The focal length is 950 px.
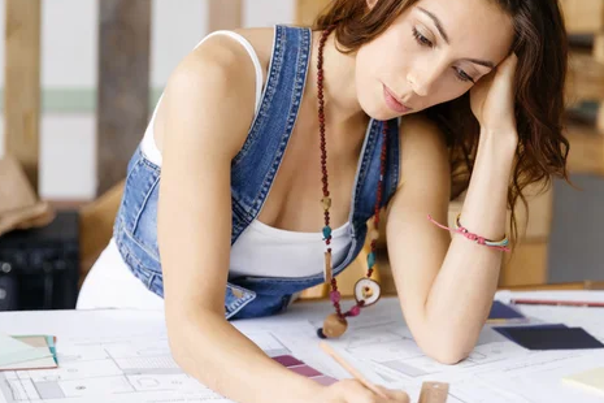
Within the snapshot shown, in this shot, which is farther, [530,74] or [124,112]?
[124,112]

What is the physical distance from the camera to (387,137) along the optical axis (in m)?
1.71

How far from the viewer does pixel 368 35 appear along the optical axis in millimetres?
1498

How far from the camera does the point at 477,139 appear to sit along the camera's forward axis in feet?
5.79

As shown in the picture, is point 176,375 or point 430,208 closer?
point 176,375

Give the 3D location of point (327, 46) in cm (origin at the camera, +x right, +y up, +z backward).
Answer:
(4, 26, -162)

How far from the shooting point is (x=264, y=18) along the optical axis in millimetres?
5868

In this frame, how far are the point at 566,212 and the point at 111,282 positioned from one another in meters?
2.67

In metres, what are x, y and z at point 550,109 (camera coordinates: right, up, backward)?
(0.43, 0.16, -1.65)

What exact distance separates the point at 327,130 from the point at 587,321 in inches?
23.2

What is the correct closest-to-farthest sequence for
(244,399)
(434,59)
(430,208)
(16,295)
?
(244,399) → (434,59) → (430,208) → (16,295)

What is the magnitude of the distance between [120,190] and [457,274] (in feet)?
5.66

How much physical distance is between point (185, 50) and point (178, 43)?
0.06 metres

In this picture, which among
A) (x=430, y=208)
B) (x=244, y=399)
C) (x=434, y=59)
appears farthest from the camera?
(x=430, y=208)

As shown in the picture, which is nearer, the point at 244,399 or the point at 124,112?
the point at 244,399

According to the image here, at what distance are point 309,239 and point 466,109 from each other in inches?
15.5

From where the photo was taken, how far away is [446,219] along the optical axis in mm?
1706

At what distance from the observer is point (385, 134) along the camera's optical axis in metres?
1.70

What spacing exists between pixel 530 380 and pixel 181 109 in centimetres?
65

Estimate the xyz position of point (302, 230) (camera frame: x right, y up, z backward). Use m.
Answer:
(0.00, -0.05, -1.64)

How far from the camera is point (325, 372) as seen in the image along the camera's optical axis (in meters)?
1.38

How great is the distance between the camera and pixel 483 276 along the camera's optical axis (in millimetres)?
1572

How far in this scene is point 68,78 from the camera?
5888 millimetres
